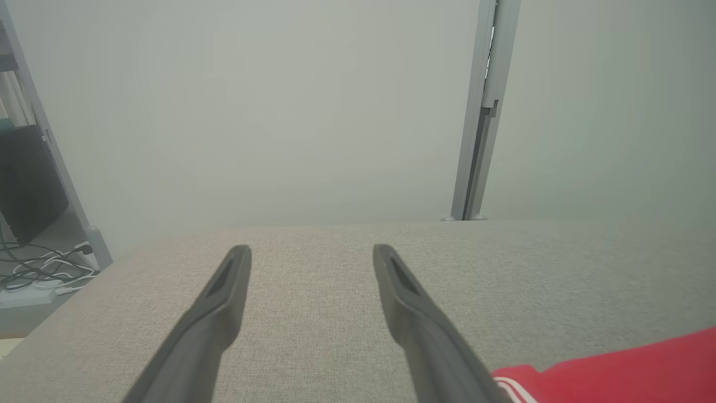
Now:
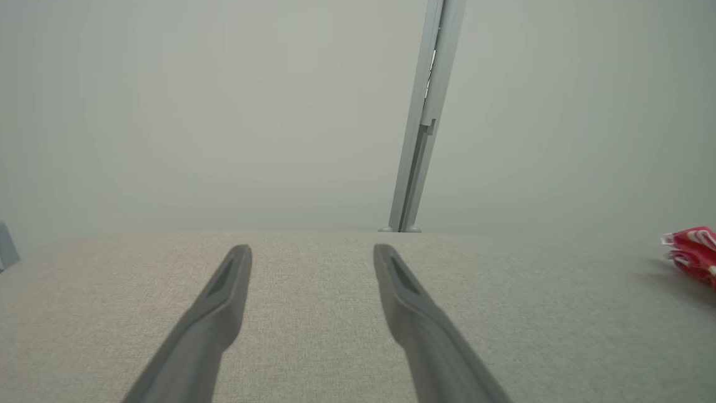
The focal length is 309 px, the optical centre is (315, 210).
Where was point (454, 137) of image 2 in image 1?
[520, 117]
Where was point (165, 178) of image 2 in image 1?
[231, 181]
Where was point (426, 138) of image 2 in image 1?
[489, 121]
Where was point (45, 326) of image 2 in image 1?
[147, 311]
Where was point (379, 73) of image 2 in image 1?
[432, 59]
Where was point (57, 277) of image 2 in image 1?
[151, 270]
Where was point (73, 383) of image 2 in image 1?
hidden
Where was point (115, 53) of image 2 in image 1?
[183, 70]
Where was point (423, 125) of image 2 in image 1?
[484, 107]
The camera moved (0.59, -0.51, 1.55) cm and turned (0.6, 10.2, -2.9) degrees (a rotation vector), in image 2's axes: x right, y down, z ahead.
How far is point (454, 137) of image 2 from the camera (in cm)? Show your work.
Same point in image 1: (520, 117)
Lens distortion: small
Without the rotation = (520, 117) rotated by (-0.6, -10.2, 2.9) degrees = (452, 137)
Disparity in x = 452 - 454 = -2 px, too small to triangulate
Depth ~ 67.0 cm
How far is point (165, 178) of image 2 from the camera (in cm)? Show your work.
Same point in image 1: (231, 181)
Lens distortion: small
Without the rotation = (231, 181) rotated by (-0.6, -10.2, 2.9) degrees = (170, 176)
Disparity in x = 170 - 165 = 5 px, too small to triangulate
Depth ~ 66.9 cm
